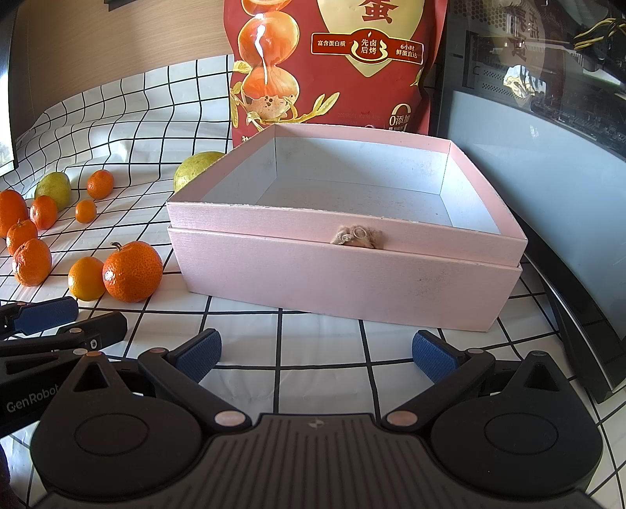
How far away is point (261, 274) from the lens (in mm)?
159

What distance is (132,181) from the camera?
345 millimetres

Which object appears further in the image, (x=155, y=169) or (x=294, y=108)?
(x=155, y=169)

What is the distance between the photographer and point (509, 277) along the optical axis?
128 millimetres

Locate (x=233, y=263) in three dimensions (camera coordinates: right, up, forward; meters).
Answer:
(-0.046, 0.000, 0.158)

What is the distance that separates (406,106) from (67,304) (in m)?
0.353

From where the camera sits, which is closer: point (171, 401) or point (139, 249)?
point (171, 401)

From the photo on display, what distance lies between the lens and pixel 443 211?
0.272 metres

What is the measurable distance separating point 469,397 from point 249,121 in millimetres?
357

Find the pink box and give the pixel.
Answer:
[344, 274]

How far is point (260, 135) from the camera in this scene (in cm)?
26.0

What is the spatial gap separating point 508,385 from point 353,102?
292mm

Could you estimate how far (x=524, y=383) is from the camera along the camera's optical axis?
6.0 centimetres

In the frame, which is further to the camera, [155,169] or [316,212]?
[155,169]

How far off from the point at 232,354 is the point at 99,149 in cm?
40.5

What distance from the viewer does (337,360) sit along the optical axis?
146 mm

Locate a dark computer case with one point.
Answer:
[548,117]

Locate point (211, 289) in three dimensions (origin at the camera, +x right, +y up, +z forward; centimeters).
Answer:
(-6.6, -1.7, 17.6)

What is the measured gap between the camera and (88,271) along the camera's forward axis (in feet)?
0.528
